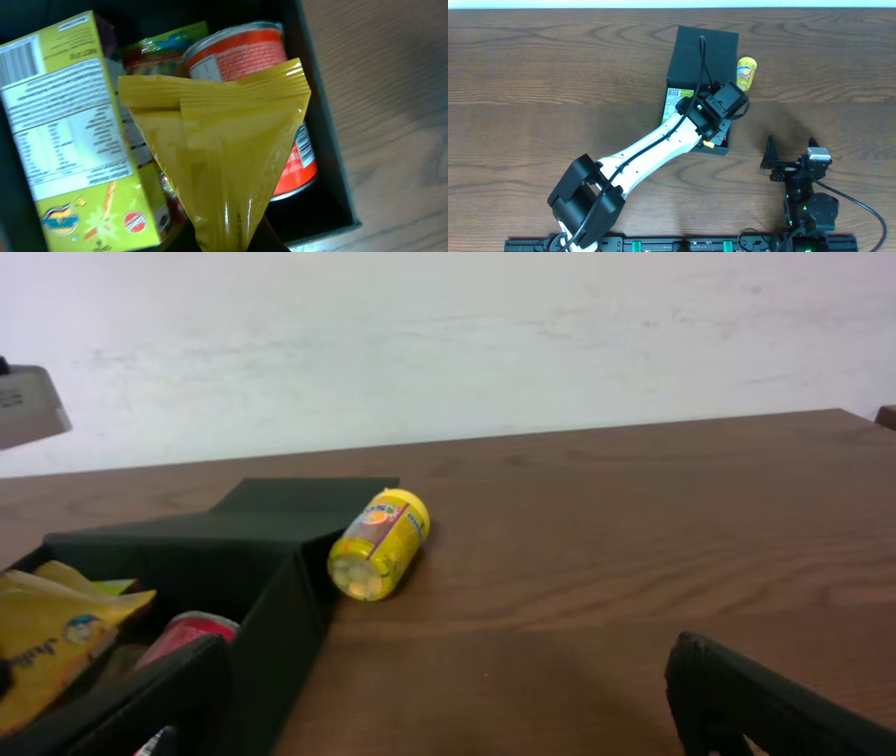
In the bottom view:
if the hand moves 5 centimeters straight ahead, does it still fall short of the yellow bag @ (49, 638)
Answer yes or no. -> Yes
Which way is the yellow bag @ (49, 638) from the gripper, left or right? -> Left
